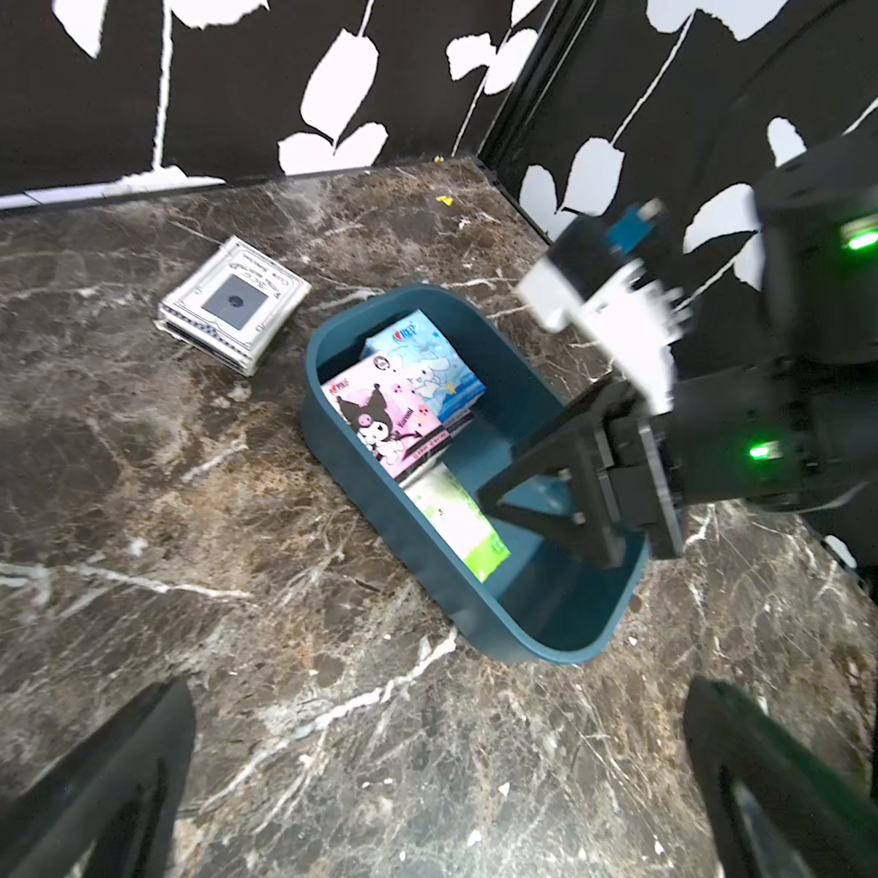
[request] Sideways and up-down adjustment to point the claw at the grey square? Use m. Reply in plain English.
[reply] Aiming the tool tip at the grey square without moving forward requires 0.145 meters to the left and 0.006 meters up.
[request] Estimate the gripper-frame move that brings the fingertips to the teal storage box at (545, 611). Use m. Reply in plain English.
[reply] The hand-frame displacement from the fingertips to the teal storage box at (545, 611) is 0.069 meters to the right, 0.179 meters down and 0.193 meters forward.
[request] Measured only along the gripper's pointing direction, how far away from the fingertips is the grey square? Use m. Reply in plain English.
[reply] Depth-wise, along the approach, the grey square lies in front of the fingers by 0.280 meters.
